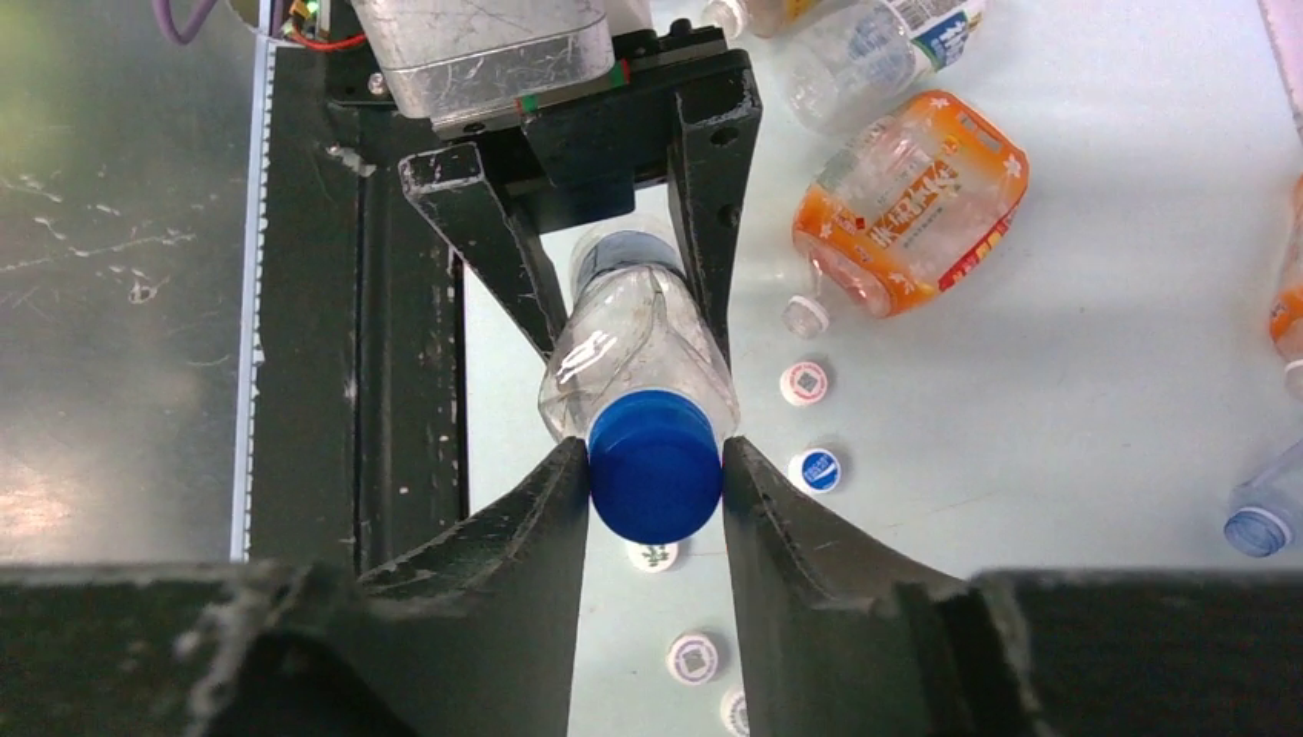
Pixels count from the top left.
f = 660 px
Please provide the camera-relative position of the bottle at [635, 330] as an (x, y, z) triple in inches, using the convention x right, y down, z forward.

(-0.3, -0.4, 7.6)

